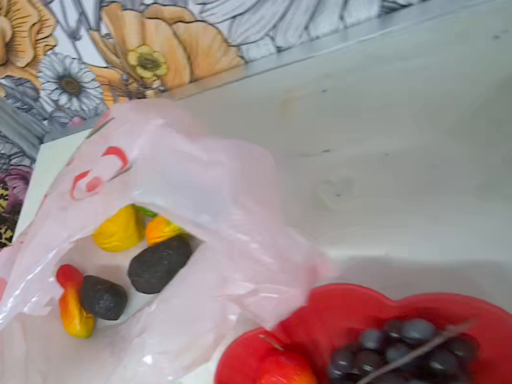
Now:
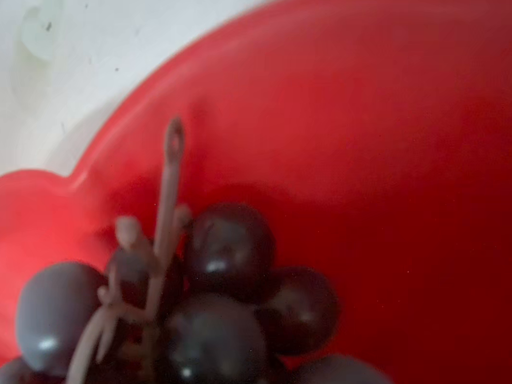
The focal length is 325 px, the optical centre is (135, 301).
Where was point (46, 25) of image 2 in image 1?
[336, 193]
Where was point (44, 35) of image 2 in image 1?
[335, 197]
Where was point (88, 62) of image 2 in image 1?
[357, 226]
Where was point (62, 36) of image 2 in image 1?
[345, 207]
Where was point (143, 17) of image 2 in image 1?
[394, 228]
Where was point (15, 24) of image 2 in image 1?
[313, 182]
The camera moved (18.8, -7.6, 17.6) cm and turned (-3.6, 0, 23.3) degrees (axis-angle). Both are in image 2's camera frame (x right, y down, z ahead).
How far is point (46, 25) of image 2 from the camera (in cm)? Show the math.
Match in image 1: (336, 193)
Lens distortion: small, but non-square pixels can throw off triangulation
Estimated depth ≈ 15.1 cm
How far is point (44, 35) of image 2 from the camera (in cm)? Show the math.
Match in image 1: (335, 197)
Lens distortion: small, but non-square pixels can throw off triangulation
Estimated depth ≈ 15.2 cm
